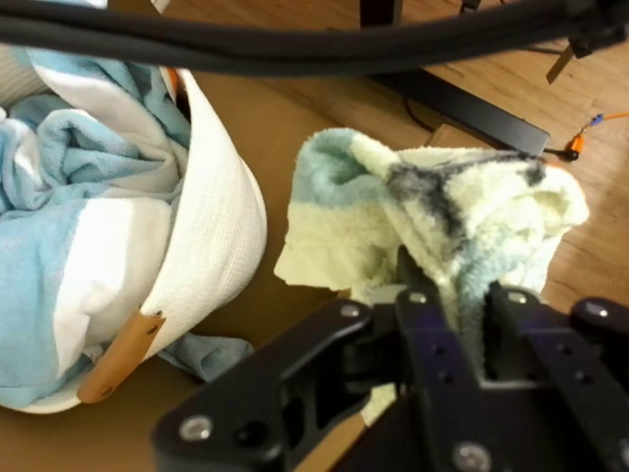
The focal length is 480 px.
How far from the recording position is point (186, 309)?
61.5 cm

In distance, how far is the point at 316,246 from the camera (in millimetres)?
172

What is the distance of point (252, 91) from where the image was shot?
0.89 metres

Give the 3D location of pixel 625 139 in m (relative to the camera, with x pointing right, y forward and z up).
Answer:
(0.862, 1.266, 0.269)

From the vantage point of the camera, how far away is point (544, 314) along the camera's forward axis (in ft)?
0.38

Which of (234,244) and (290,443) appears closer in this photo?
(290,443)

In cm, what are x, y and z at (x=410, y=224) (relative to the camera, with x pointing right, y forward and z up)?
(2.9, 14.2, 0.3)

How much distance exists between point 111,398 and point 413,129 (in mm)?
1001

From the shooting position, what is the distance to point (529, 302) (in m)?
0.12

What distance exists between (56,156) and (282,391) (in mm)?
593

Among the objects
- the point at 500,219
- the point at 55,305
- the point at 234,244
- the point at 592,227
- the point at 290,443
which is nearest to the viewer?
the point at 290,443

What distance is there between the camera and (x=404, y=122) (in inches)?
52.52

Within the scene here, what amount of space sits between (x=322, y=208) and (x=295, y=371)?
2.95 inches

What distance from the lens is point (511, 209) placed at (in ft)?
0.45

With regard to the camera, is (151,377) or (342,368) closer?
(342,368)

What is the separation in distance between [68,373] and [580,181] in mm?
1265

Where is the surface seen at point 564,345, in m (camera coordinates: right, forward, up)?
(0.052, 0.095, -0.023)

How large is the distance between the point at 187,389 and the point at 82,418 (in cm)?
18.7

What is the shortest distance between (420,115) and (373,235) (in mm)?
1255

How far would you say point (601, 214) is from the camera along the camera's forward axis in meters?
1.25

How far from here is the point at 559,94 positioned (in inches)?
51.42

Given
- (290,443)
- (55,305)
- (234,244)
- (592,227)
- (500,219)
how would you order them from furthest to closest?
(592,227) > (234,244) > (55,305) > (500,219) > (290,443)

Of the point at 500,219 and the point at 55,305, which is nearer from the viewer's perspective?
the point at 500,219
